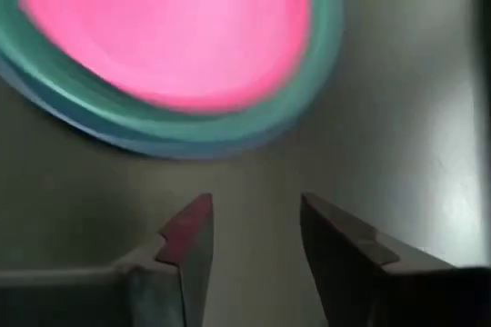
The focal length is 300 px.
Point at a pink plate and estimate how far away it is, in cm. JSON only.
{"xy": [202, 55], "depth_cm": 19.5}
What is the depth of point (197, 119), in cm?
18.5
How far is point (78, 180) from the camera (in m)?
0.18
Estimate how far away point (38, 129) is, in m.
0.18
